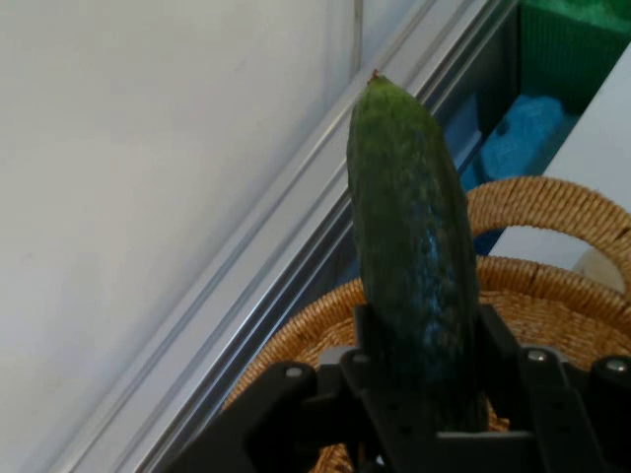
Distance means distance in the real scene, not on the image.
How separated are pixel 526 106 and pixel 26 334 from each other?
55.7 cm

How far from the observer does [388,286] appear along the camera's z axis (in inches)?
6.19

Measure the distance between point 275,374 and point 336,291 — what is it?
21.2 centimetres

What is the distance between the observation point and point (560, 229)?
0.275 meters

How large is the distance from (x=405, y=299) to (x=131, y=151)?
318 millimetres

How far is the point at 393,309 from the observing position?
15.6 centimetres

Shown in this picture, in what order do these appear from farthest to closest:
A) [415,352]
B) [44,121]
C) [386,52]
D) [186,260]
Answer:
[386,52], [186,260], [44,121], [415,352]

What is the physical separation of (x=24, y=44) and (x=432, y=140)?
270mm

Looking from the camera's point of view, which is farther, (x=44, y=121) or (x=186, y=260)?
(x=186, y=260)

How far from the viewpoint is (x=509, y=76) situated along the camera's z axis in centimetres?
69.2

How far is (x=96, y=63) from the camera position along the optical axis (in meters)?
0.371

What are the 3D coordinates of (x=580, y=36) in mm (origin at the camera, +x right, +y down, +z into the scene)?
(257, -194, 587)

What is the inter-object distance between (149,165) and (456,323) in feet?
1.102

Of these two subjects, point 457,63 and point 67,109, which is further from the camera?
point 457,63

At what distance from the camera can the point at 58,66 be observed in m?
0.354

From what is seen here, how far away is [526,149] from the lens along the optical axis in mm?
658

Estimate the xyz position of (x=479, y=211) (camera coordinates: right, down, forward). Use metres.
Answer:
(0.081, -0.012, 0.295)

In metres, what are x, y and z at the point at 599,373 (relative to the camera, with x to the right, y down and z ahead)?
(0.063, 0.031, 0.134)

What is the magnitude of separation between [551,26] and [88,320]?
514mm

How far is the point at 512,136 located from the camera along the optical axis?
2.207ft

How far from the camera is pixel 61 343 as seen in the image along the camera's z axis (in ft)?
1.478

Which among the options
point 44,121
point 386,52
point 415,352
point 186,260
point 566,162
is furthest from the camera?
point 386,52
